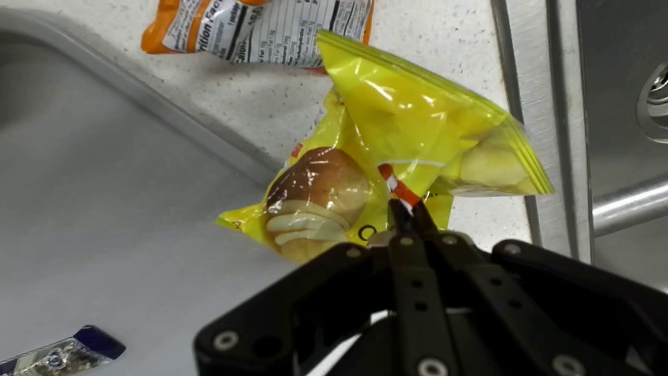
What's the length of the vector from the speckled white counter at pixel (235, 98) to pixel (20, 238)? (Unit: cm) ~20.4 cm.
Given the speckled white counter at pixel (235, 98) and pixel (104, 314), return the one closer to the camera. The speckled white counter at pixel (235, 98).
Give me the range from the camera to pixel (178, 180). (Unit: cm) ~26.8 cm.
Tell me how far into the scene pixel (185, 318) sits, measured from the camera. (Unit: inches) ~13.5 in.
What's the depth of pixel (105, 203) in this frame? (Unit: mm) ~275 mm.
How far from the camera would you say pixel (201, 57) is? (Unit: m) ~0.228 m.
